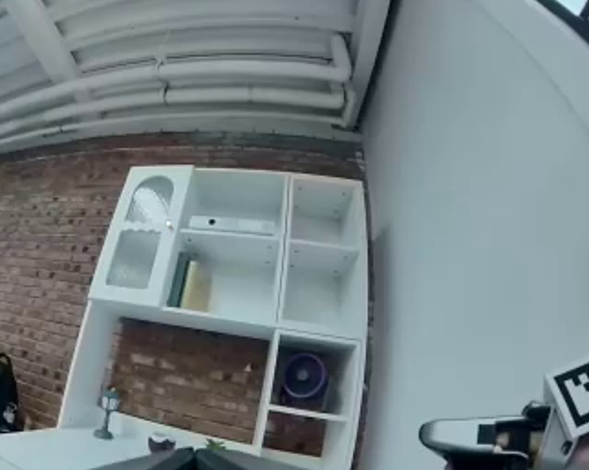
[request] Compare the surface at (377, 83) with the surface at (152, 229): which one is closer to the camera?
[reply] surface at (152, 229)
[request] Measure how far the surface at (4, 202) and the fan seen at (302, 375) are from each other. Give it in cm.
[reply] 237.4
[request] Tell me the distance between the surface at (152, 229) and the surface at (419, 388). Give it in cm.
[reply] 113.2
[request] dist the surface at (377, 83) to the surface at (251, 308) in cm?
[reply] 153.2
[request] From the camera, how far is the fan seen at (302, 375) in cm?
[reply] 87.4
